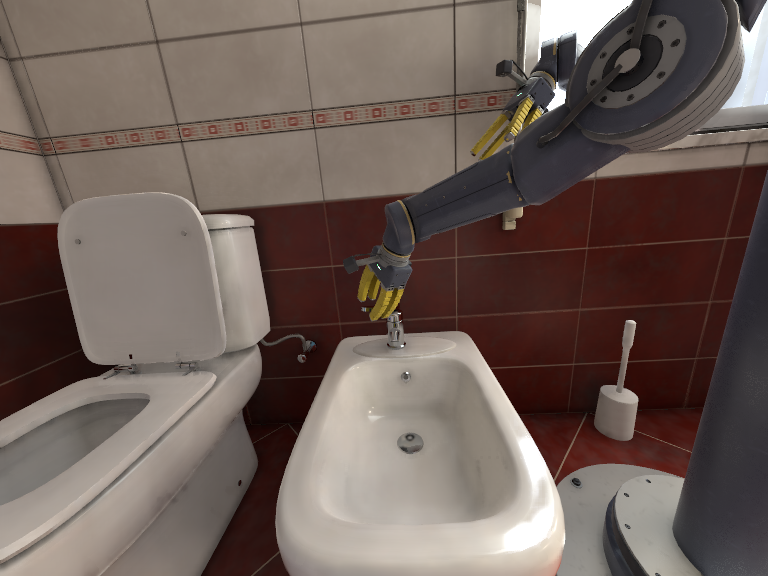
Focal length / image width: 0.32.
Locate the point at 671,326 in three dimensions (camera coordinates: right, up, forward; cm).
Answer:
(93.9, -12.6, 89.0)

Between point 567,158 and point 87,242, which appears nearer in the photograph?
point 567,158

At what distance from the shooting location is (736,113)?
0.80 meters

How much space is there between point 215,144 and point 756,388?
3.979 feet

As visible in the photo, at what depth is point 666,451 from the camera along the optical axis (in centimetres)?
81.5

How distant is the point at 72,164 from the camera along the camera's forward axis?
0.83m

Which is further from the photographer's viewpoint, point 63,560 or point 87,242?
point 87,242

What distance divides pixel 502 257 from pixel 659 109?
66.3cm

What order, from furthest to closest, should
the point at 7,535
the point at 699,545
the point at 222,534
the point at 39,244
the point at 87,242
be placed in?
the point at 39,244
the point at 222,534
the point at 87,242
the point at 699,545
the point at 7,535

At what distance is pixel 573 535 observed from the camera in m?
0.59

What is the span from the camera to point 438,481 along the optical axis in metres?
0.52

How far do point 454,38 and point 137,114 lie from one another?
90.9 centimetres

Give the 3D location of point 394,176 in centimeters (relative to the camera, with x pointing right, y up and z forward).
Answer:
(3.1, 32.8, 80.2)

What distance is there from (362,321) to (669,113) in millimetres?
814

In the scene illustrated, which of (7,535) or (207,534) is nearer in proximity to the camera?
(7,535)

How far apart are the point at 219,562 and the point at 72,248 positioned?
81.2cm

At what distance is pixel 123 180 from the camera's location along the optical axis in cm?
83.5

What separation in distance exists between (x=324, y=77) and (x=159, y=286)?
0.69m

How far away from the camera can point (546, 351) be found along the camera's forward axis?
36.62 inches

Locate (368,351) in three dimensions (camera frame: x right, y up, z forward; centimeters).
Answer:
(-4.2, -17.1, 73.3)

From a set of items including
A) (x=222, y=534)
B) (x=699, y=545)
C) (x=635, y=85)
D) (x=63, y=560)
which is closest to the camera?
(x=635, y=85)

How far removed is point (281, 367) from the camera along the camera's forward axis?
0.99 metres

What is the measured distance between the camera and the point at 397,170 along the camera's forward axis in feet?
2.62
